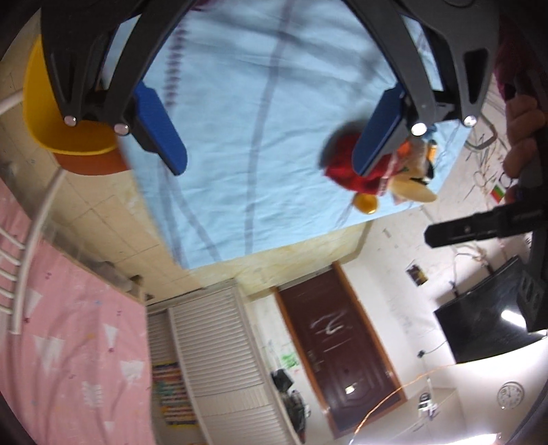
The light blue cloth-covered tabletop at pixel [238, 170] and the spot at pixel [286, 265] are 2.01 metres apart.
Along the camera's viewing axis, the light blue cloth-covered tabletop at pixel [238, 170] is 0.20 metres out.
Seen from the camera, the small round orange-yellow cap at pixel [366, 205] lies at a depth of 0.30 metres.
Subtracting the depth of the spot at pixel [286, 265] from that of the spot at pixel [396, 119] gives -2.09 metres.
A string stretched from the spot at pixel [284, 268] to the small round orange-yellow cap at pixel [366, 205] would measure 1.96 metres.
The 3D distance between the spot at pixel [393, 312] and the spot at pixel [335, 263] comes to 0.96 metres.
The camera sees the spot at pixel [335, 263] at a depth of 2.53 metres.
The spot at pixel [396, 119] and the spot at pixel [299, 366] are 2.42 metres apart.
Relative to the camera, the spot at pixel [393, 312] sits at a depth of 2.04 metres.
